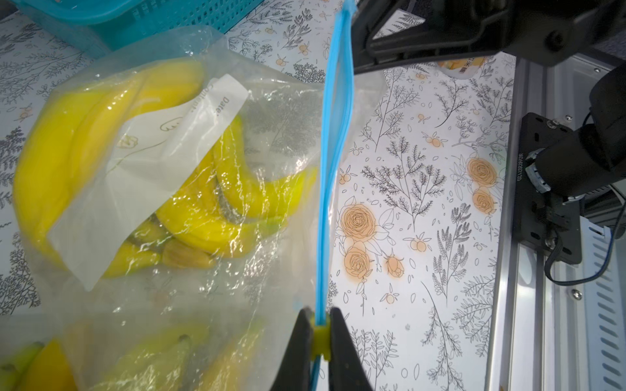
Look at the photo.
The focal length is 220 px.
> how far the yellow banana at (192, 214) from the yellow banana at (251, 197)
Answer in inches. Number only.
1.8
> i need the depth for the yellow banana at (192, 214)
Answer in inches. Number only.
6.4
